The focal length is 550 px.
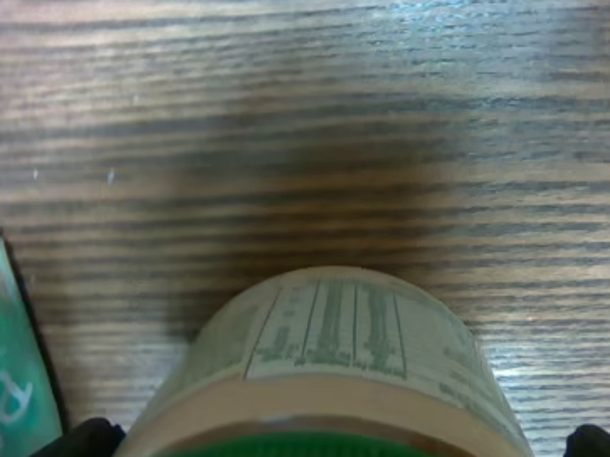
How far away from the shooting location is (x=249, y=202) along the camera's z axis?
11.3 cm

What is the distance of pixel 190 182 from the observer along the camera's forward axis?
114 mm

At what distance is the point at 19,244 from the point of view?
0.120 metres

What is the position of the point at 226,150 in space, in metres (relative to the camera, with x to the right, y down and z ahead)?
(-0.015, -0.015, 0.112)

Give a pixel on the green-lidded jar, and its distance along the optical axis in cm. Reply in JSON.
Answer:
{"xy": [328, 355], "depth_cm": 7.7}

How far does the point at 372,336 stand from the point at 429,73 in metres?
0.053

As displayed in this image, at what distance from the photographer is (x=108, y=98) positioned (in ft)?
0.366

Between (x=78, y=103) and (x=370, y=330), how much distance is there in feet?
0.240

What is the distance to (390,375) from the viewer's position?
7.3 centimetres

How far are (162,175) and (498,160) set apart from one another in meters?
0.068

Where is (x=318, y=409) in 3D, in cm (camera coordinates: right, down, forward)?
(0.2, 2.2, 6.5)

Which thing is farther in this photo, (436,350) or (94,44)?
(94,44)

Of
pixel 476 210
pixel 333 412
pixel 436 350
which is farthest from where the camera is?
pixel 476 210

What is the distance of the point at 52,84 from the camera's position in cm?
11.2

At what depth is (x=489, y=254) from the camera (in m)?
0.111

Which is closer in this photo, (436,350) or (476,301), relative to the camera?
(436,350)

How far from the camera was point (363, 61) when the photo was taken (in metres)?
0.105

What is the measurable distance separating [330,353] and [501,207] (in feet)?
0.174
